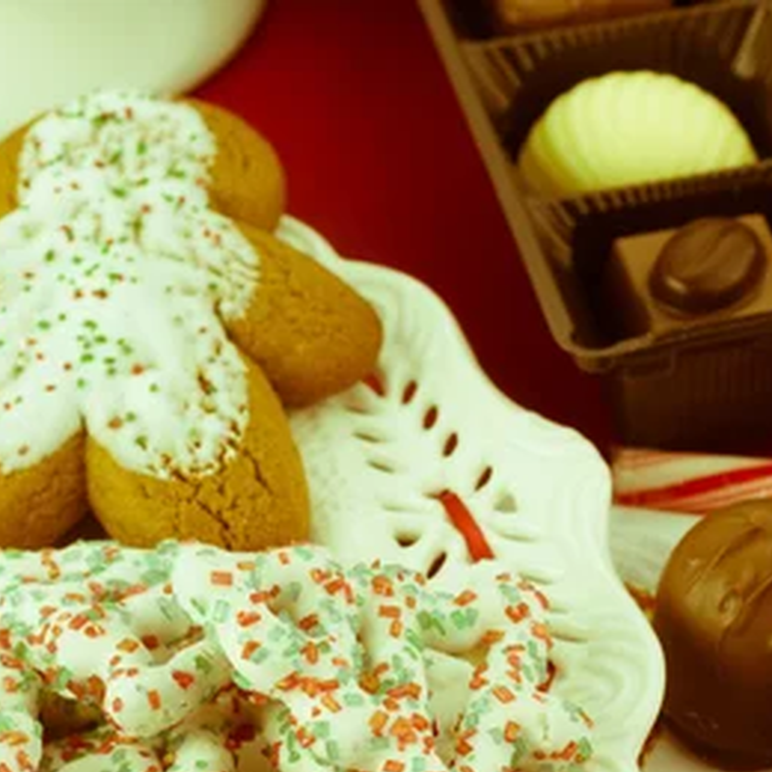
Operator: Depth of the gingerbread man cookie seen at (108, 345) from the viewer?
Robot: 0.435 m
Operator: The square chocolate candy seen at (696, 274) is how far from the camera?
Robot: 0.467 m
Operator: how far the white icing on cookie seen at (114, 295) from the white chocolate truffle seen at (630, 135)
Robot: 0.106 m
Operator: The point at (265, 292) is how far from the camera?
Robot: 0.449 m
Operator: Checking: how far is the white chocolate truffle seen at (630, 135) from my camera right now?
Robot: 0.508 m
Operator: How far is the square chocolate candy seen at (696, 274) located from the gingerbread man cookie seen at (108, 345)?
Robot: 0.088 m
